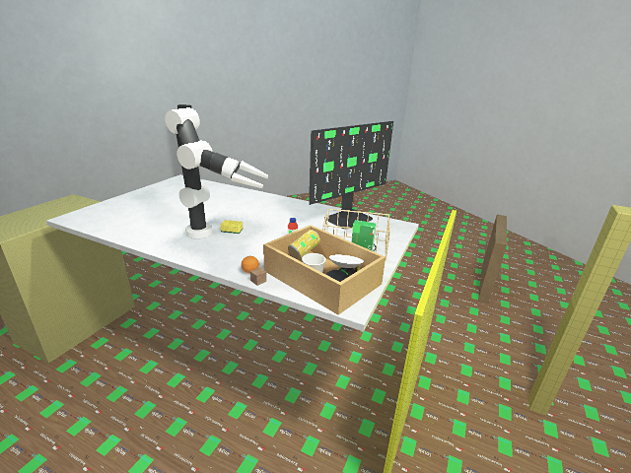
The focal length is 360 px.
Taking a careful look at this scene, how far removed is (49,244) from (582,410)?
2947 millimetres

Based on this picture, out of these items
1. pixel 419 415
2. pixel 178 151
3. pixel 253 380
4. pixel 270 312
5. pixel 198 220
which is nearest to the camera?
pixel 178 151

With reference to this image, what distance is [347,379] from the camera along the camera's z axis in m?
2.01

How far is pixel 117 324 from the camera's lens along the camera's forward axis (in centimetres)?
235.1

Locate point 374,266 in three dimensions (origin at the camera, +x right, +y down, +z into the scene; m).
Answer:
(0.207, 0.106, 1.261)

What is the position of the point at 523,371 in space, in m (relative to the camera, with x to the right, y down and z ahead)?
(1.226, 0.795, 2.115)

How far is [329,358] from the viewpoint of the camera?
2.15m

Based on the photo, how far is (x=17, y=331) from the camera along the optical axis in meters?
2.06

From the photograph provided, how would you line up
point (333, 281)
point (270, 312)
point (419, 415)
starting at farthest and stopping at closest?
point (270, 312), point (419, 415), point (333, 281)

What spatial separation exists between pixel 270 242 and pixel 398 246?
613 mm

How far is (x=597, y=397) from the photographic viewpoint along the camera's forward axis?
77.30 inches

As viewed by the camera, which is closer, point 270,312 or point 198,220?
point 198,220

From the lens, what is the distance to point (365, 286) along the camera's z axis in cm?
126.1

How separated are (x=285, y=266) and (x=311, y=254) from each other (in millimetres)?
129

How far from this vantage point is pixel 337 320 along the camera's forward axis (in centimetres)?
119.0

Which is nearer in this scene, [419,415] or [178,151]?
[178,151]

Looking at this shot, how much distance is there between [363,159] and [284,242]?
0.66 meters

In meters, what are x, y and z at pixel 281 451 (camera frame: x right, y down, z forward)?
(-0.155, 0.983, 1.634)

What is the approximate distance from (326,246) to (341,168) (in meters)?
0.44

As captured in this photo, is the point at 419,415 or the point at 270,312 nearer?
the point at 419,415

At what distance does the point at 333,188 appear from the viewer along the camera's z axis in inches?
68.13

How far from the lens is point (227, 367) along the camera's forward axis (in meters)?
2.06

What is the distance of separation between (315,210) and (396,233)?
47.9 centimetres
